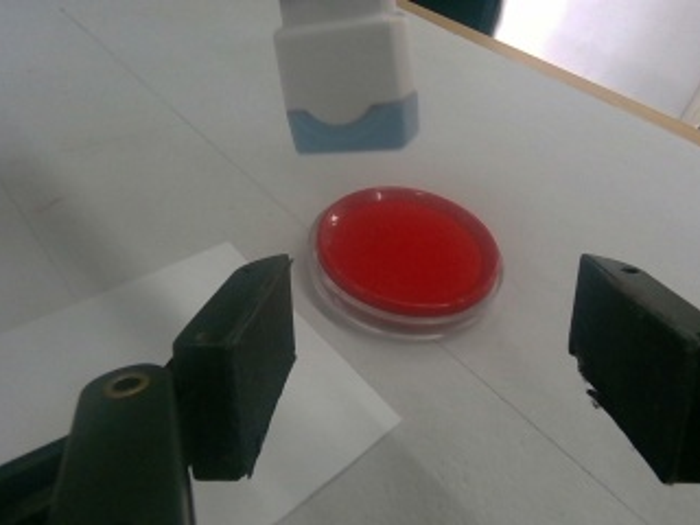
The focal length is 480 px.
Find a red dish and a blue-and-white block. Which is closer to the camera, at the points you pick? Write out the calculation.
Red dish: pixel (405, 254), depth ~ 19.1 cm
Blue-and-white block: pixel (348, 84), depth ~ 7.9 cm
Compare the depths: 7.9 < 19.1
Closer: blue-and-white block
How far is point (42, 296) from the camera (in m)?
0.164
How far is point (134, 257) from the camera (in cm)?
18.4
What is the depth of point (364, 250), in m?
0.189
